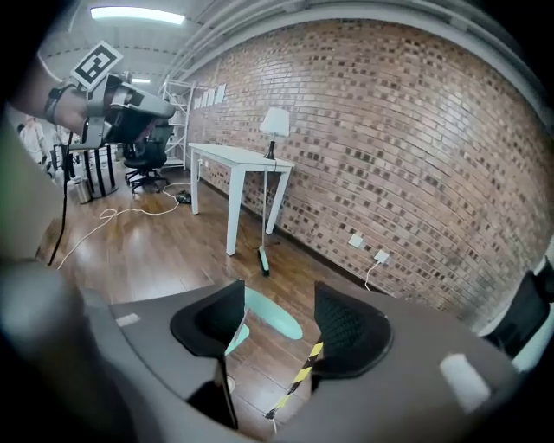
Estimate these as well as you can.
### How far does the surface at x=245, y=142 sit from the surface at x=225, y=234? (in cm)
106.5

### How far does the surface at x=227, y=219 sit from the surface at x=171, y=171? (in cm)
219.8

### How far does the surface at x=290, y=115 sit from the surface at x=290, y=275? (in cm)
139.6

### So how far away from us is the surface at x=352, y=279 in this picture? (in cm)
107.1

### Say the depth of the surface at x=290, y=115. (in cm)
99.5

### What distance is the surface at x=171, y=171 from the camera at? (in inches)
90.4

